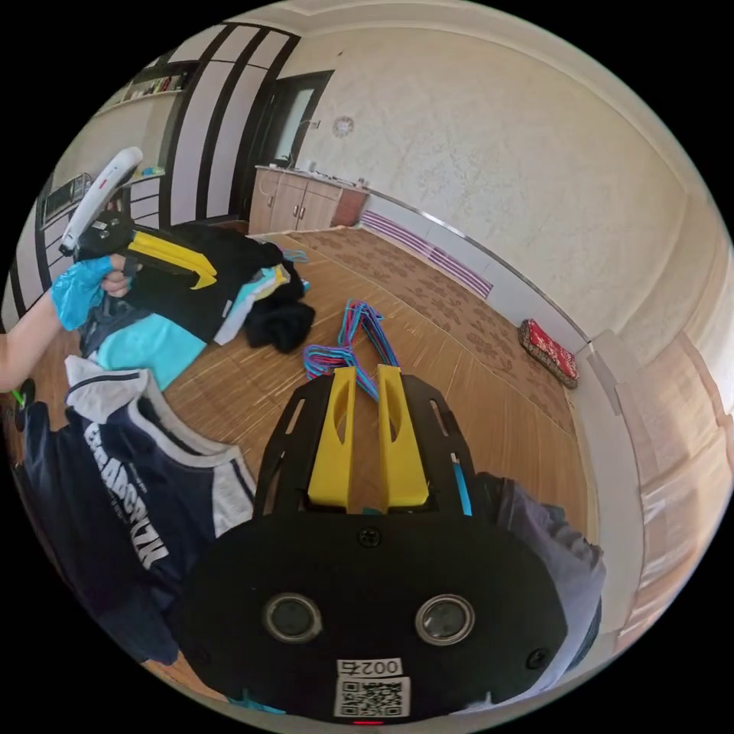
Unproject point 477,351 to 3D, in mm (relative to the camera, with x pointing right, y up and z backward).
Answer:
(597, 98, -1097)

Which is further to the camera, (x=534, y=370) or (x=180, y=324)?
(x=534, y=370)

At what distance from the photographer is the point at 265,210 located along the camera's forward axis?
1999 millimetres

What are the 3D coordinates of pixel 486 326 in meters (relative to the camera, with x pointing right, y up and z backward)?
(0.889, 0.326, -1.469)

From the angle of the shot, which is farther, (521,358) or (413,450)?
(521,358)

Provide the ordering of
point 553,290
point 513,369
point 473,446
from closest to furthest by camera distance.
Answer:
point 473,446
point 513,369
point 553,290

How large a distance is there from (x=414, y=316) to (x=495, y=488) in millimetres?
914

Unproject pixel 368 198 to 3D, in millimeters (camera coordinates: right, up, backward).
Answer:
(-20, 1867, -1910)

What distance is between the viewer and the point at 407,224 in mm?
1909

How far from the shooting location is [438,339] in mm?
1000

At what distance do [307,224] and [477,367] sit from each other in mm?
2123

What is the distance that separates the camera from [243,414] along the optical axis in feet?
1.392

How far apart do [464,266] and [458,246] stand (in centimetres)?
21.0

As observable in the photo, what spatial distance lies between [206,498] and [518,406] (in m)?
1.198

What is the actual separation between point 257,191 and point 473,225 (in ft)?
8.249

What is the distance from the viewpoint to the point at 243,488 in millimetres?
303

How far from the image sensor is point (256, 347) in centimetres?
55.5

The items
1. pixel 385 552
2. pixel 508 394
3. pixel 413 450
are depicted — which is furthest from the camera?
pixel 508 394

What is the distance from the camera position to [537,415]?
3.016 ft

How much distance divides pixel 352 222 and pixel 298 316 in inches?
80.83

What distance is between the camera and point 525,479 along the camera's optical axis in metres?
0.599

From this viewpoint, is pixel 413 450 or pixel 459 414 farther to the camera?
pixel 459 414

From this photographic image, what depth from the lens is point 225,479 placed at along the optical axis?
299mm
